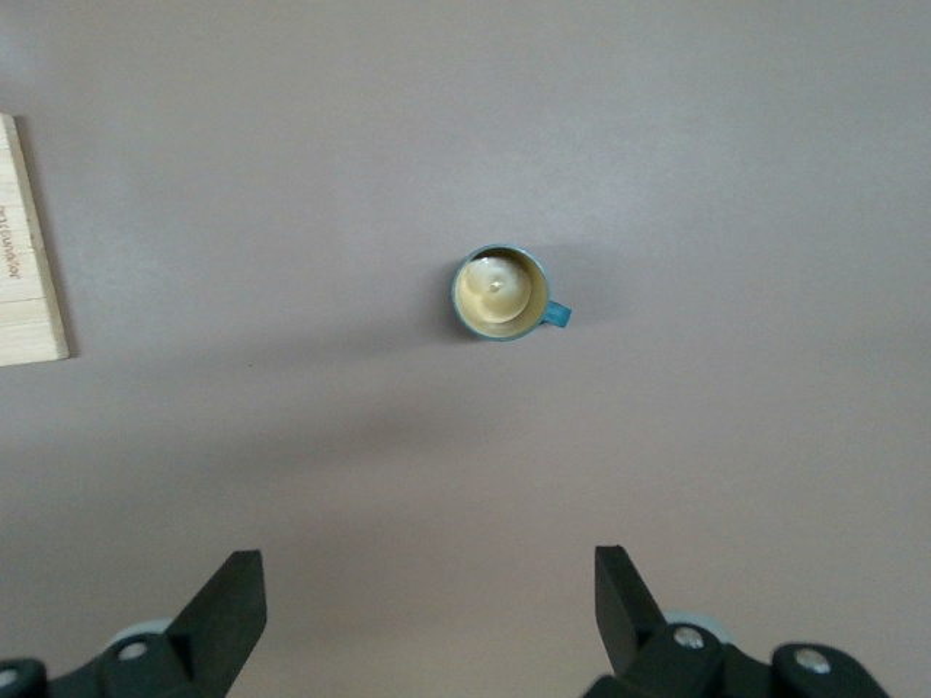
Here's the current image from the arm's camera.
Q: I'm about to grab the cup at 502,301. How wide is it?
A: approximately 9.4 centimeters
